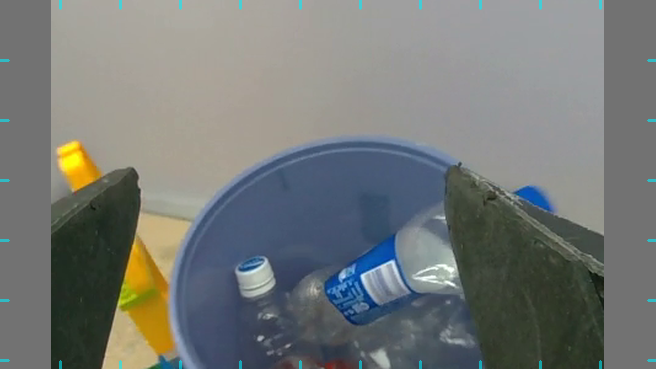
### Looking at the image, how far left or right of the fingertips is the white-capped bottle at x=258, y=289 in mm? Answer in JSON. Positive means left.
{"left_mm": 27}

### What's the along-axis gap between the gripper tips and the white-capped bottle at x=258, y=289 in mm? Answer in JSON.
{"answer_mm": 119}

